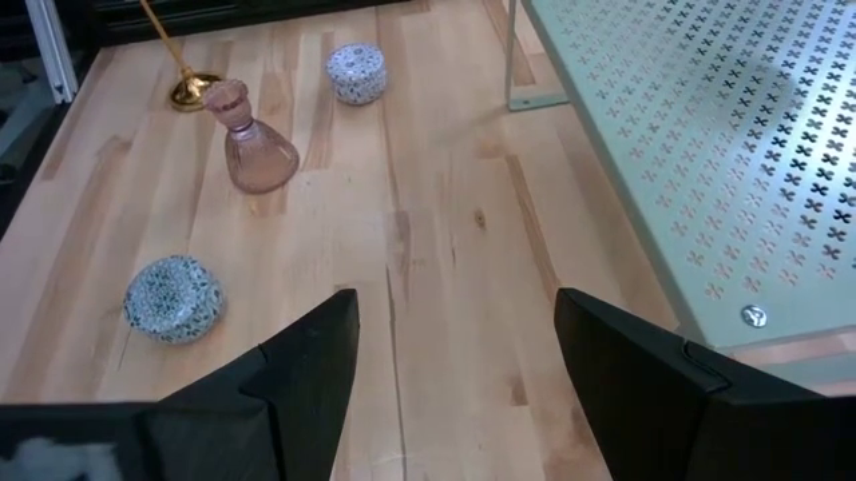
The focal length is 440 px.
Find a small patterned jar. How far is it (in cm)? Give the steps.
Location: (355, 64)
Opposite edges: (348, 44), (367, 101)
Size in the image = sqrt((367 - 348)**2 + (101 - 44)**2) = 60 px
Real size ~ 6.3 cm
Distance = focal length * real size / size in the image = 440 * 6.3 / 60 = 46.2 cm
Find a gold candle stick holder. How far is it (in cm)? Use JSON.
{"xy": [185, 94], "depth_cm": 49.9}
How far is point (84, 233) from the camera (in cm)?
40.4
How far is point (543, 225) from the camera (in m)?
0.366
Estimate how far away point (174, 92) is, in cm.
50.5
